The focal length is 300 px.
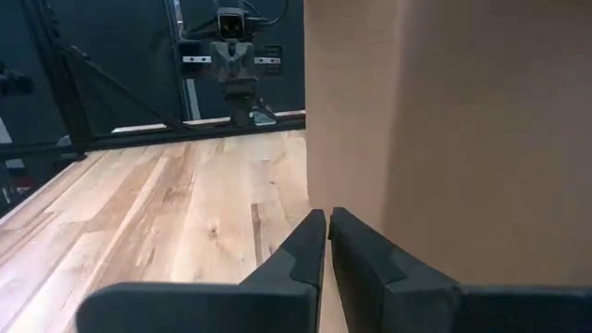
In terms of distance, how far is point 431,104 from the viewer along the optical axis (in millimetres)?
122

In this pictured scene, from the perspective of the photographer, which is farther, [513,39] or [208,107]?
[208,107]

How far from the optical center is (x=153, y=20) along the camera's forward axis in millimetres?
1167

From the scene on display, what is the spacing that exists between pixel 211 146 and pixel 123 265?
370mm

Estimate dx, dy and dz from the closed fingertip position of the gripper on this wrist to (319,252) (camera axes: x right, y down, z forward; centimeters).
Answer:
(-0.5, 0.2, -3.7)

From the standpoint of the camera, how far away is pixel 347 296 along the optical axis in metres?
0.08

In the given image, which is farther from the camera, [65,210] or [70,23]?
[70,23]

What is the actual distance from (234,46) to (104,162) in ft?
1.19

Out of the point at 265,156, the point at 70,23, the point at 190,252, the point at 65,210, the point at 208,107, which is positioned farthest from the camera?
the point at 208,107

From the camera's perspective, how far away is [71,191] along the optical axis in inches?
20.09

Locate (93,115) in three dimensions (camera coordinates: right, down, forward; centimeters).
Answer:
(-49.7, -13.0, 72.9)

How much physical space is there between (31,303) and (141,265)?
100 mm

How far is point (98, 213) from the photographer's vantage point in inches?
17.50

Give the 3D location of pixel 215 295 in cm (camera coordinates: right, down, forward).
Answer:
(-1.0, 1.5, 3.5)

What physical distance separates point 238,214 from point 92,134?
488 mm

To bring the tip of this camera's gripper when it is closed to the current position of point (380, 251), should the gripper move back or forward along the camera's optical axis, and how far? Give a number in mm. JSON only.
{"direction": "back", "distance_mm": 37}

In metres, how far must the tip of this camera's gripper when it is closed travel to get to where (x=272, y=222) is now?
0.30

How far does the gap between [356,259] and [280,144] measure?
0.60 metres

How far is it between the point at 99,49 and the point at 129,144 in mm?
675

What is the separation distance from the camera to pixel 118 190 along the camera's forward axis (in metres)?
0.51

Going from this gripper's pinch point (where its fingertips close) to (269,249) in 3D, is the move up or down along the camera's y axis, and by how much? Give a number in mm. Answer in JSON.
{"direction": "down", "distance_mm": 76}

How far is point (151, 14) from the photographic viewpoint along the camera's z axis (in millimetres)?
1159

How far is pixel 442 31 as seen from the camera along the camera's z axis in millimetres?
109

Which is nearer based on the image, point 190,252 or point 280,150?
point 190,252

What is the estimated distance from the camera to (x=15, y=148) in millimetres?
671

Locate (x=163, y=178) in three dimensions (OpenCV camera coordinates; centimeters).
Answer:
(-24.1, 1.9, 53.8)

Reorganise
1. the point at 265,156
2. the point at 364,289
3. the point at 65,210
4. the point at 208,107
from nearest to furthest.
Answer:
the point at 364,289, the point at 65,210, the point at 265,156, the point at 208,107
